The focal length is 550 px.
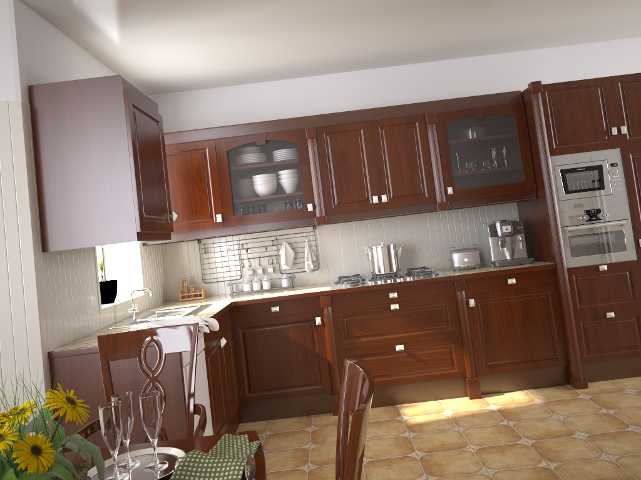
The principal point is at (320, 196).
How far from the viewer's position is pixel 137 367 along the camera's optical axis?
96.8 inches

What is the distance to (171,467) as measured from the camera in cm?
112

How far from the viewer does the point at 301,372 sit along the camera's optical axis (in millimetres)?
3676

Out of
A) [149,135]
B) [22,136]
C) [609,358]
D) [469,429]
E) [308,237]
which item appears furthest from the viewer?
[308,237]

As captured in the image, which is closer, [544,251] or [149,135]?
[149,135]

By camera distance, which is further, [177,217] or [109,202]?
[177,217]

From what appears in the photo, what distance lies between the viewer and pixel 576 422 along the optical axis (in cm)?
303

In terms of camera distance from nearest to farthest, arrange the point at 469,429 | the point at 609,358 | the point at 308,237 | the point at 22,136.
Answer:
the point at 22,136 < the point at 469,429 < the point at 609,358 < the point at 308,237

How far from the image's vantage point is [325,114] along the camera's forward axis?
393 centimetres

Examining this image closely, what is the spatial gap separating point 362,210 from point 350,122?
2.07 ft

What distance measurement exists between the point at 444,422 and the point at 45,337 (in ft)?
7.30

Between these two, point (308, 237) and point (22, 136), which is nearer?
point (22, 136)

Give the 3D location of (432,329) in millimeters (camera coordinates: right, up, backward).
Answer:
(745, -895, -3692)

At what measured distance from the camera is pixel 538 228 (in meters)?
3.93

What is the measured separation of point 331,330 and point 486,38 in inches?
91.9

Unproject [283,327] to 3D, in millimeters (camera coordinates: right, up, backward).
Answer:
(-245, -884, -3700)

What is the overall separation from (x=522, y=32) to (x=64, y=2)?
2.97m

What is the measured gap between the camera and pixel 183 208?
3879mm

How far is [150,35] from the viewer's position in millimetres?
3193

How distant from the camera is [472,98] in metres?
3.93

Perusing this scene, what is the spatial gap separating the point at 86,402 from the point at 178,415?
1.35ft

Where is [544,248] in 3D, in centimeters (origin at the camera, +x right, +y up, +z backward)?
(156, -37, -386)

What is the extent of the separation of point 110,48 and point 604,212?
335 cm
